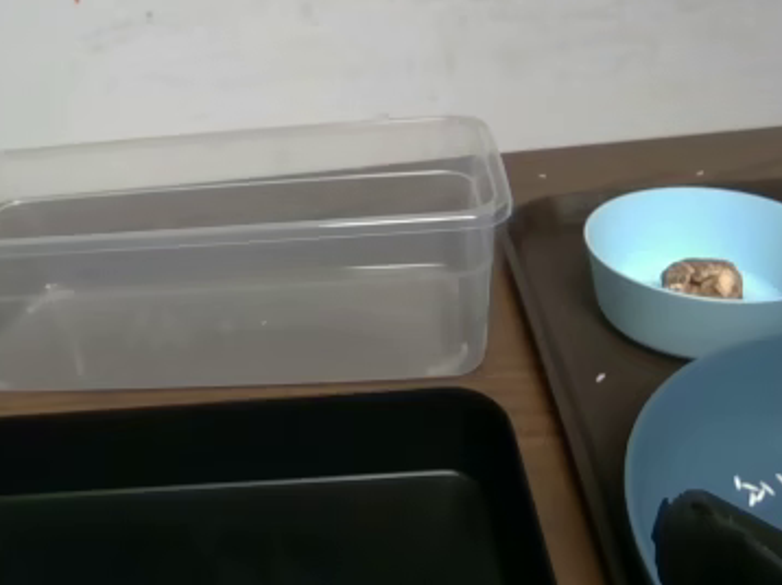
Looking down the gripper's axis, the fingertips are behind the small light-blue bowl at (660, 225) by 0.309 meters.
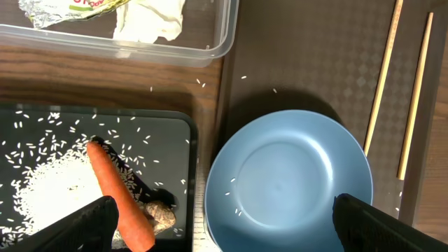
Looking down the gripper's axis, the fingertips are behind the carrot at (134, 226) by 0.099 meters.
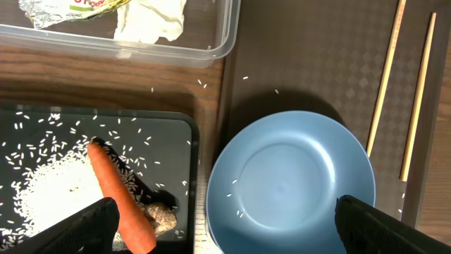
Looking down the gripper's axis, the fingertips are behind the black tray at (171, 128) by 0.185 meters.
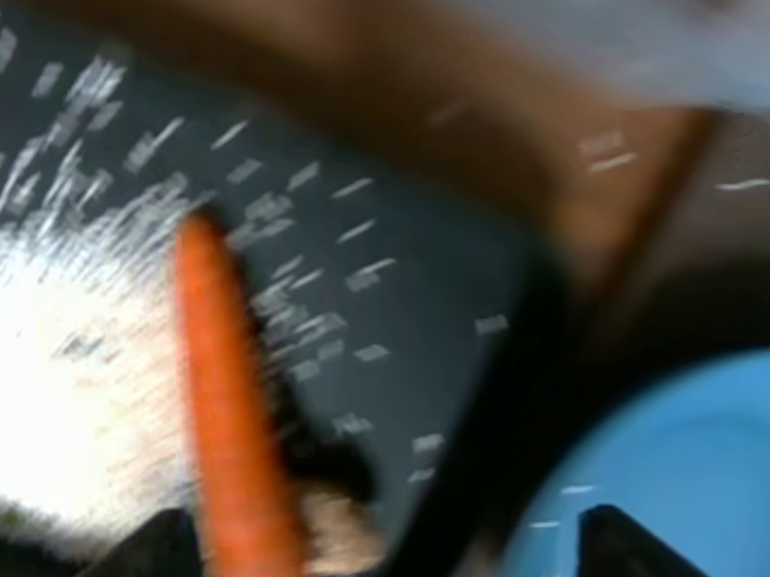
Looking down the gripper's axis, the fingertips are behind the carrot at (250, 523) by 0.097 meters.
